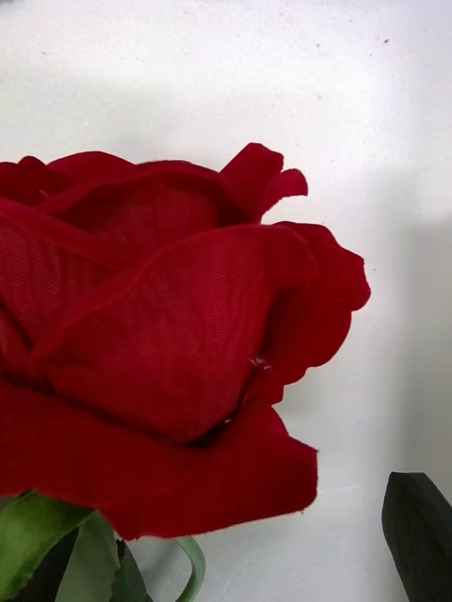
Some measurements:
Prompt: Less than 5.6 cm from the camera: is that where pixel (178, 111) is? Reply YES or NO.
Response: NO

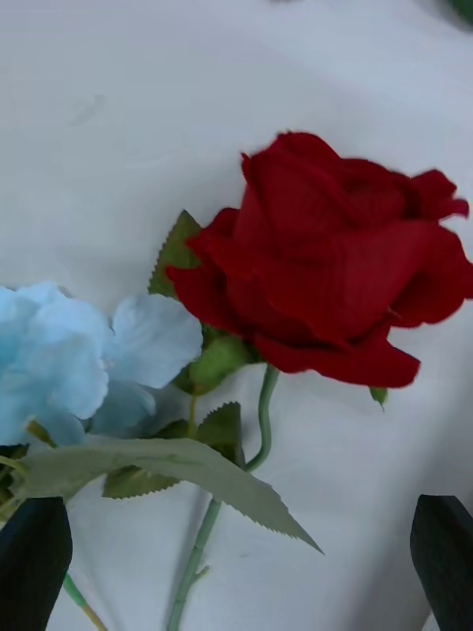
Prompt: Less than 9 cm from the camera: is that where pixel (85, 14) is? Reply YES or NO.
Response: NO

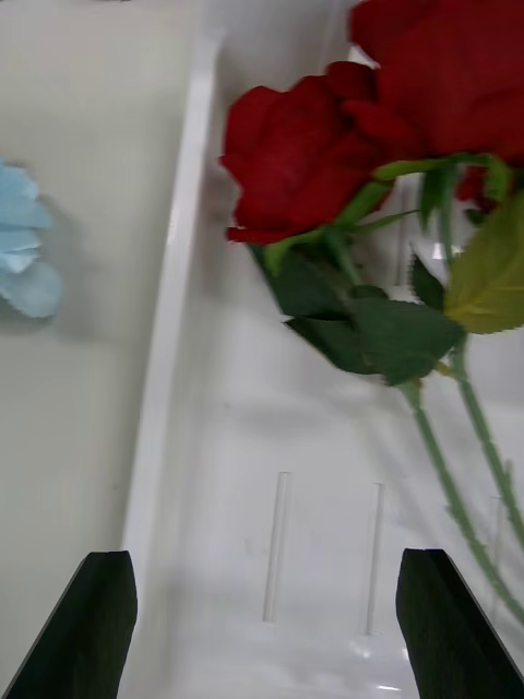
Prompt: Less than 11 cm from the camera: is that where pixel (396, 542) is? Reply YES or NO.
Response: NO

